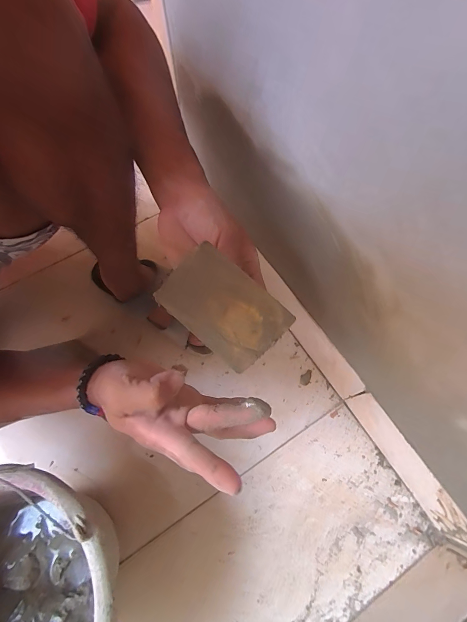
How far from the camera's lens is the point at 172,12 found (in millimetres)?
332

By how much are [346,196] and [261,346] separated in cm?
14.6

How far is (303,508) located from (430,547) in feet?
0.55

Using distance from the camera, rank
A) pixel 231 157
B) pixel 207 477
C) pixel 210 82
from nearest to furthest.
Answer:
1. pixel 207 477
2. pixel 210 82
3. pixel 231 157

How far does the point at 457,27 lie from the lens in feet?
0.45

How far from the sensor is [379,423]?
0.40 m

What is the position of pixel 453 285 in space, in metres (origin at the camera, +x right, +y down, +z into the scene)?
(0.150, -0.017, 0.202)

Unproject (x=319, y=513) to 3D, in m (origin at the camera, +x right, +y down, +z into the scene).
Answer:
(0.119, 0.282, 0.411)

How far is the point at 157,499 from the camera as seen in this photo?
42.2cm

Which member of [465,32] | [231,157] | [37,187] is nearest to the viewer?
[465,32]

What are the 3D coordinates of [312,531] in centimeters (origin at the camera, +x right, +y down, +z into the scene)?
(10.7, 30.0, 40.3)

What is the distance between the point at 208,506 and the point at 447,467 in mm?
303

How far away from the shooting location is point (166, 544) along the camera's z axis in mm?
400

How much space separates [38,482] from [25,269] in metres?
0.43

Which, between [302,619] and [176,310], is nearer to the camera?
[176,310]

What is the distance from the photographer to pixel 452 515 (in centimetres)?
35.0

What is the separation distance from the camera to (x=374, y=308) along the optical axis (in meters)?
0.28

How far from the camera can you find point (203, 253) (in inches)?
8.44

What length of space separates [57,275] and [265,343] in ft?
1.70

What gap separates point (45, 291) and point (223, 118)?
0.46m

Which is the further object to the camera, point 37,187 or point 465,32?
point 37,187

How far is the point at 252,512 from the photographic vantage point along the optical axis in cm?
41.0

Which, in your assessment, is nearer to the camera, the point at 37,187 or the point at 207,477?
the point at 207,477
